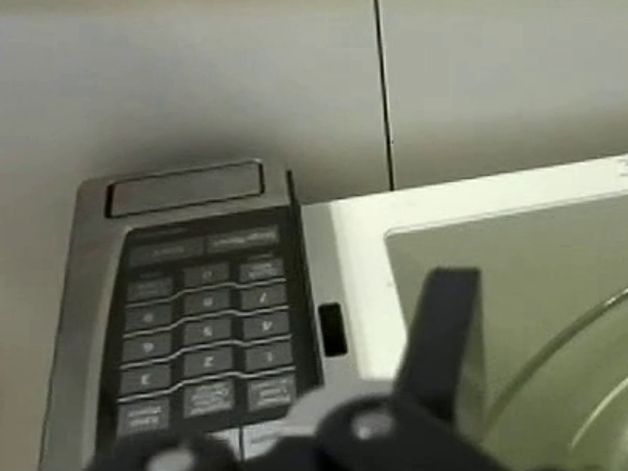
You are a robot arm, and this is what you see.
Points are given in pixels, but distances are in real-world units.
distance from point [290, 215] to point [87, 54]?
approximately 11.9 cm
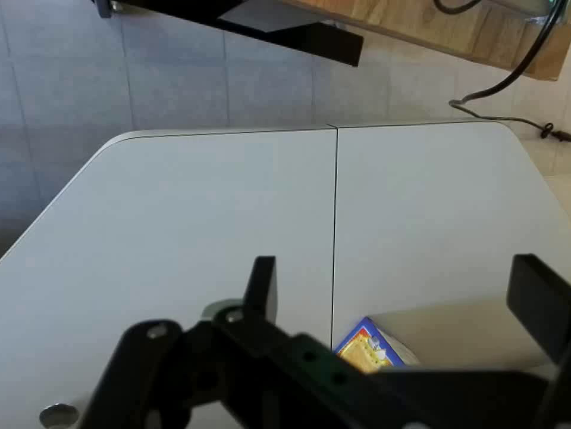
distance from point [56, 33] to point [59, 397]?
approximately 84.5 cm
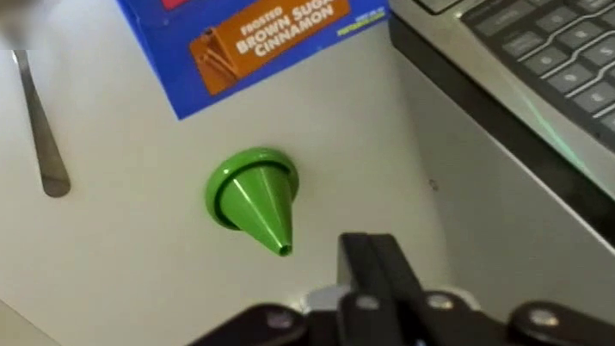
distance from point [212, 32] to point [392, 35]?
approximately 19.3 cm
